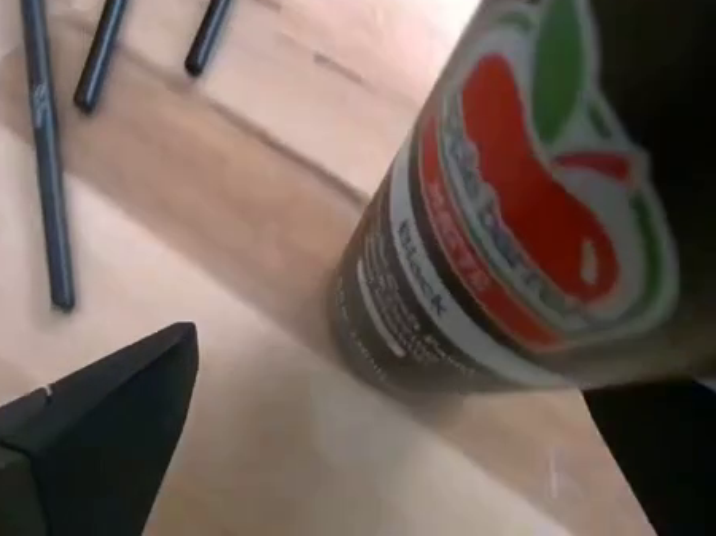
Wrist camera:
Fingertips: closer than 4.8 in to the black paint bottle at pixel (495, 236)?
yes

